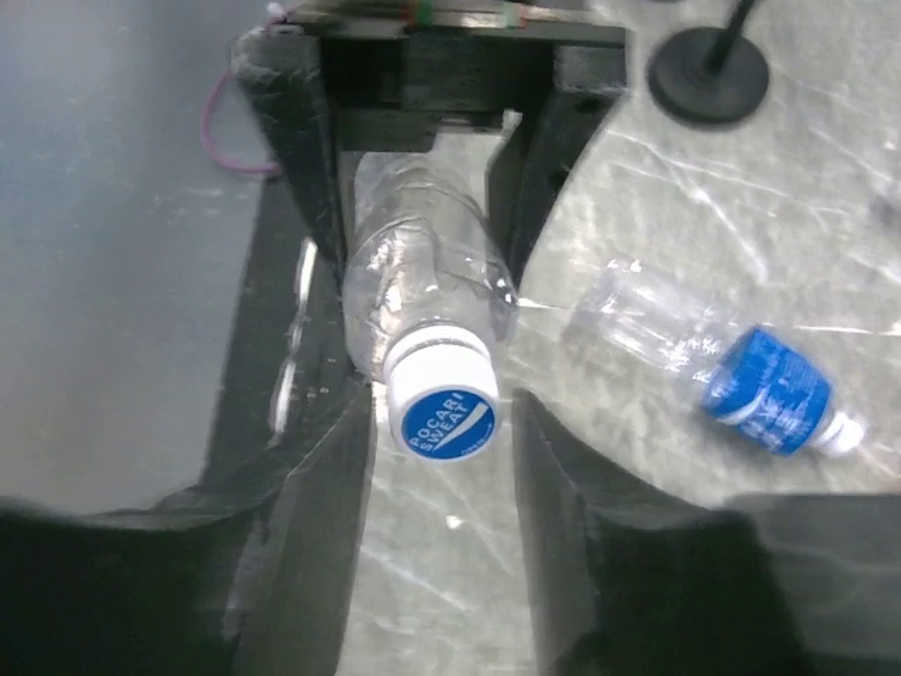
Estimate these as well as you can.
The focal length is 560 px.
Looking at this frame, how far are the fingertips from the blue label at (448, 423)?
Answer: About 0.9 cm
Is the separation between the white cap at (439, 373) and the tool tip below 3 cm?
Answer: Yep
